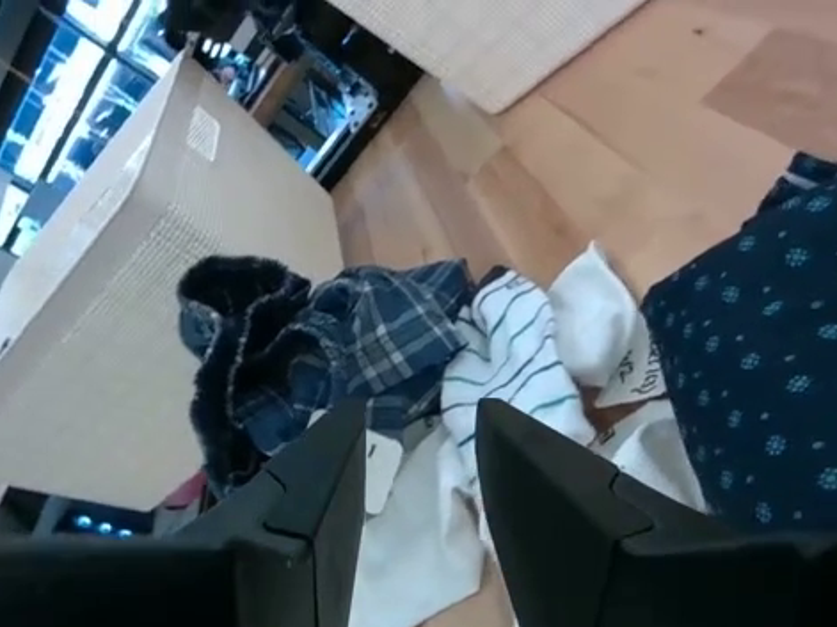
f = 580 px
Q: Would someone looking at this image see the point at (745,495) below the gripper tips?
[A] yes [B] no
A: [A] yes
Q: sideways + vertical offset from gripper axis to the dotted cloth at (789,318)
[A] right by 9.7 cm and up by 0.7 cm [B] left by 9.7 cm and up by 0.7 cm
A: [A] right by 9.7 cm and up by 0.7 cm
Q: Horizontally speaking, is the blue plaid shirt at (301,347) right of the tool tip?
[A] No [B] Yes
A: [A] No
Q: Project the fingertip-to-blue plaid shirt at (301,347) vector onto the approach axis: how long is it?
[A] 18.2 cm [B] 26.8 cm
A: [A] 18.2 cm
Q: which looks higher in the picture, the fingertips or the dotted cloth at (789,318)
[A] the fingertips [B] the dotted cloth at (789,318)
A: [B] the dotted cloth at (789,318)
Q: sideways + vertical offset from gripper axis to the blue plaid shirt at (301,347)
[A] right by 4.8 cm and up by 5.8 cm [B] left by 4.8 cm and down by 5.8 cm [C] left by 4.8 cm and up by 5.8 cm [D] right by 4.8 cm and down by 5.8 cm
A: [B] left by 4.8 cm and down by 5.8 cm
